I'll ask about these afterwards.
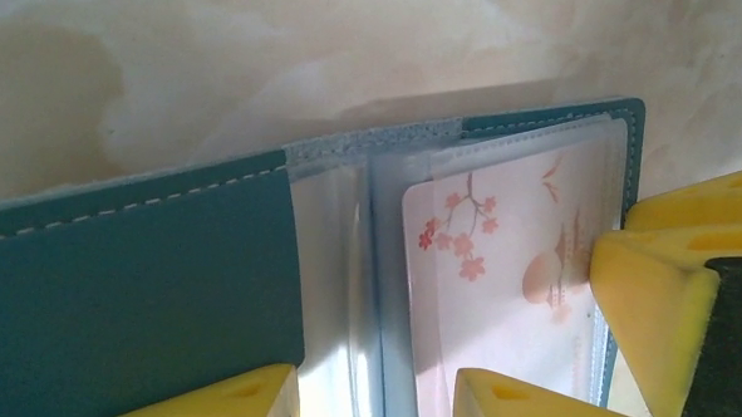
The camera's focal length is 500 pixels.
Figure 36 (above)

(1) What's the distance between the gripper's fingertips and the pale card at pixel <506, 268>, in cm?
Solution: ~3.8 centimetres
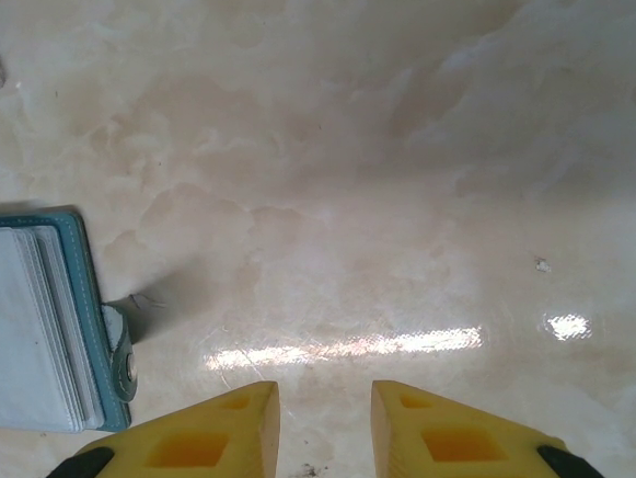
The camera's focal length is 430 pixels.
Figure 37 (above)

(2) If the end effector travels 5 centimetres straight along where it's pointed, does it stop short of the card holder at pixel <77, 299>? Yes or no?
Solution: Yes
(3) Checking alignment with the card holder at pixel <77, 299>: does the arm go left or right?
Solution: Left
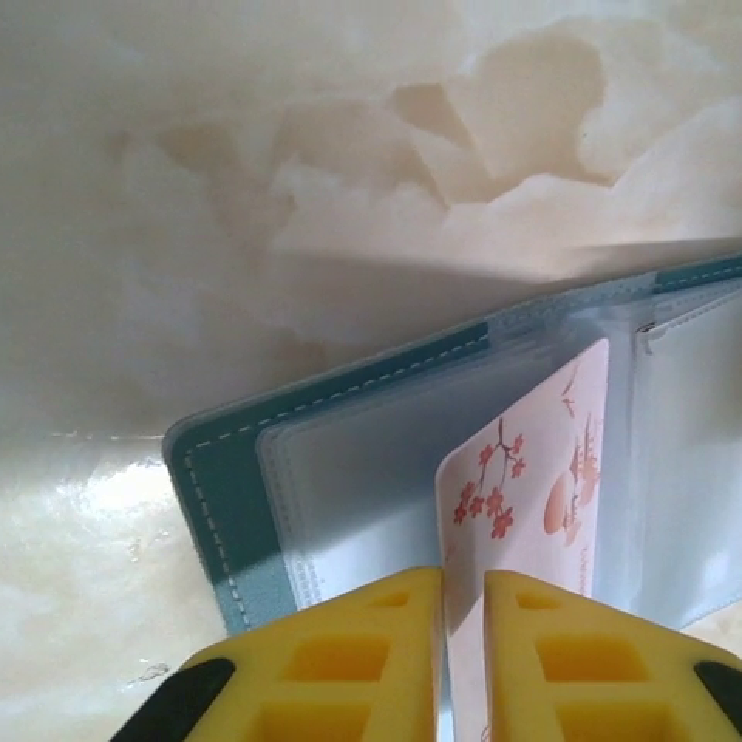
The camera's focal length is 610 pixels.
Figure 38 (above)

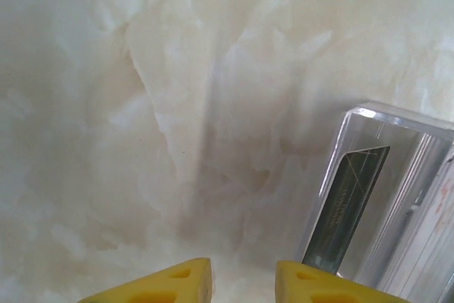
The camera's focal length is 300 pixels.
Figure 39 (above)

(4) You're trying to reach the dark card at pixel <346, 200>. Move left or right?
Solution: Right
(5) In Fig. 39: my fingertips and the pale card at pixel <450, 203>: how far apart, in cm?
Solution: ~11.6 centimetres
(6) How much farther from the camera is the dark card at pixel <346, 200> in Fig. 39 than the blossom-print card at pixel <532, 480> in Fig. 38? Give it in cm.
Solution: 4.4 centimetres
